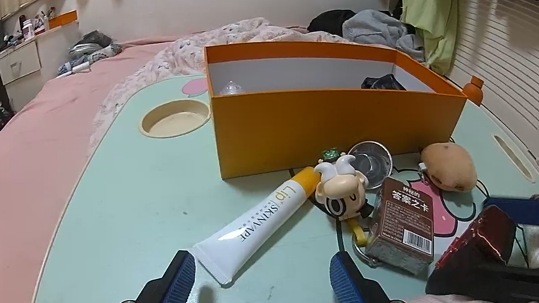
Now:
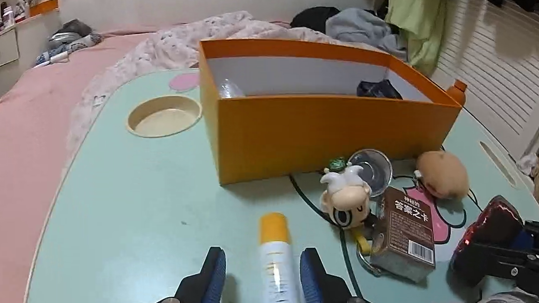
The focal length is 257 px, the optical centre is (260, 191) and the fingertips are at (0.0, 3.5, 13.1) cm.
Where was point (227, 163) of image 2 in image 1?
[227, 158]
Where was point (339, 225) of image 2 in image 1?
[334, 215]
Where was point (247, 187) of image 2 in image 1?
[247, 180]
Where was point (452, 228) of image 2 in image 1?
[459, 221]
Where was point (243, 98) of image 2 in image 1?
[239, 94]
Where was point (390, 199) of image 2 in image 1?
[387, 189]
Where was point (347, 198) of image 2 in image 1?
[338, 186]
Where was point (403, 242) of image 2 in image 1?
[398, 231]
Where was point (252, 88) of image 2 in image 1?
[254, 87]
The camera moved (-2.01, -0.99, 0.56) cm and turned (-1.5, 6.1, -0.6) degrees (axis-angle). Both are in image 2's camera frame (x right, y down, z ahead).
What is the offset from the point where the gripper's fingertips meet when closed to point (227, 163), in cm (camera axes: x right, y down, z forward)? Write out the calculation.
In image 1: (227, 158)
Lens distortion: small
Without the rotation = (227, 158) rotated by (1.5, -6.1, 0.6) degrees = (199, 150)
Parallax in x = 199 - 227 = -28 px
Pixels from centre = 199 - 260 = -61 px
Depth = (focal length × move right - pixels from centre × move ahead) / parallax = (257 × (-2.01) - (-61) × 0.56) / (-28) = (-516.57 - (-34.16)) / (-28) = -482.41 / (-28) = 17.2 cm
Right of the camera = (x - centre x) × depth / focal length = (227 - 260) × 17.2 / 257 = -2.2 cm
Down from the camera = (y - centre y) × depth / focal length = (163 - 191) × 17.2 / 257 = -1.9 cm
From the fingertips = (right, down, depth) - fingertips = (-2.2, -1.9, 17.2) - (0.0, 3.5, 13.1) = (-2.2, -5.4, 4.1) cm
Between the fingers? no
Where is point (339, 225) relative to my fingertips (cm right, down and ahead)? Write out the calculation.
In image 1: (334, 215)
Lens distortion: small
Without the rotation = (334, 215) rotated by (1.5, -6.1, 0.6) degrees = (305, 208)
Parallax in x = 305 - 339 = -34 px
Pixels from centre = 305 - 260 = 45 px
Depth = (focal length × move right - pixels from centre × move ahead) / parallax = (257 × (-2.01) - 45 × 0.56) / (-34) = (-516.57 - 25.2) / (-34) = -541.77 / (-34) = 15.9 cm
Right of the camera ≈ 5.1 cm
Down from the camera ≈ 2.2 cm
From the fingertips = (right, down, depth) - fingertips = (5.1, 2.2, 15.9) - (0.0, 3.5, 13.1) = (5.1, -1.3, 2.8) cm
Between the fingers? no
